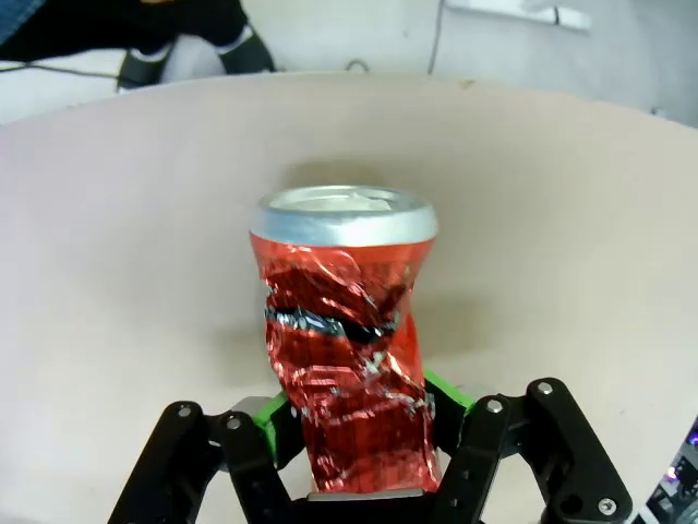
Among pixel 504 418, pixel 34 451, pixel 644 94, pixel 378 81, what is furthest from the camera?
pixel 644 94

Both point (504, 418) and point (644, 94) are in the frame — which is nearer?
point (504, 418)

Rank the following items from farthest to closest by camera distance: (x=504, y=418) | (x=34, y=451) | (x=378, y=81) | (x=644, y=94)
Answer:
(x=644, y=94) → (x=34, y=451) → (x=378, y=81) → (x=504, y=418)

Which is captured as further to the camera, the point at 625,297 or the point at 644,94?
the point at 644,94

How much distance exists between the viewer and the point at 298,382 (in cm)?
11.0

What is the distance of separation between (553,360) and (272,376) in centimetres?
13.3

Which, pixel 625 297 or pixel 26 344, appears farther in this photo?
pixel 625 297

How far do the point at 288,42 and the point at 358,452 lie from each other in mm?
922

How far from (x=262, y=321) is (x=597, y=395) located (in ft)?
0.61

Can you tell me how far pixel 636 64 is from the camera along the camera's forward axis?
3.026ft

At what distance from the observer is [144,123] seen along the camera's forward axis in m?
0.12

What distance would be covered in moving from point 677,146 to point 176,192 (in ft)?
0.76

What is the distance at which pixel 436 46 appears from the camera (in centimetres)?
85.7

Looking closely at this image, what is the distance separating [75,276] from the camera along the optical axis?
13.6cm

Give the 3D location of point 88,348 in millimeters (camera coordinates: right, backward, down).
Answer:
(-114, -146, 35)

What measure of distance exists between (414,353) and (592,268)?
106 mm

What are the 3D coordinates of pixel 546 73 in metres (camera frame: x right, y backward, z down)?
(0.541, -0.908, -0.536)

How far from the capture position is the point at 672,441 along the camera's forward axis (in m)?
0.23

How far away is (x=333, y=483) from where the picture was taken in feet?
0.36

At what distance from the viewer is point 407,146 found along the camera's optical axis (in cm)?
13.5

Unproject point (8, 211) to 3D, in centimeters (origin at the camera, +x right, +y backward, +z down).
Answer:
(-14.5, -12.3, -2.5)

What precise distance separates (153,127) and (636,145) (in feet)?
0.66

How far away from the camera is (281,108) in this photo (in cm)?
12.7
